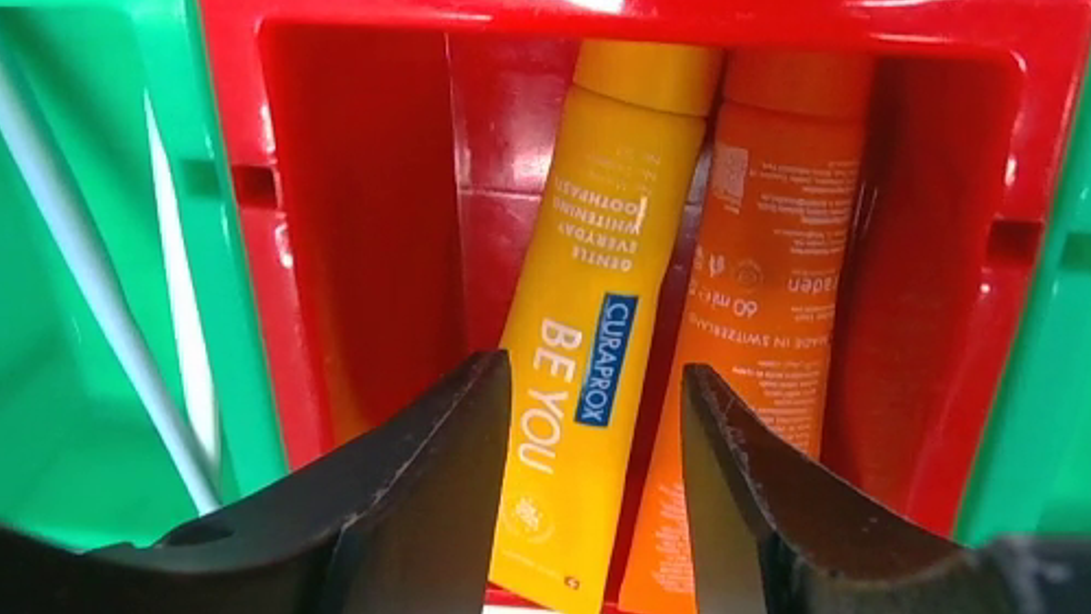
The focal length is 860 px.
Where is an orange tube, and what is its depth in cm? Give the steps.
Pixel: (788, 138)
Edges: (682, 322), (830, 352)
Size in pixels = √((830 − 682)² + (352 − 322)²) = 151 px
Actual size ≈ 3.1 cm
Distance = focal length × actual size ÷ size in pixels = 860 × 3.1 ÷ 151 = 17.7 cm
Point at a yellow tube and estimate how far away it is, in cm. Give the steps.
Pixel: (578, 328)
Edges: (511, 307), (650, 337)
Size in pixels = √((650 − 511)² + (337 − 307)²) = 142 px
Actual size ≈ 3.1 cm
Distance = focal length × actual size ÷ size in pixels = 860 × 3.1 ÷ 142 = 18.8 cm
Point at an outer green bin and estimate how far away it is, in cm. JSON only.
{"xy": [40, 433], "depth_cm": 24.4}
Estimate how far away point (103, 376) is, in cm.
25.8
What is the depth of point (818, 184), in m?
0.164
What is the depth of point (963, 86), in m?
0.125
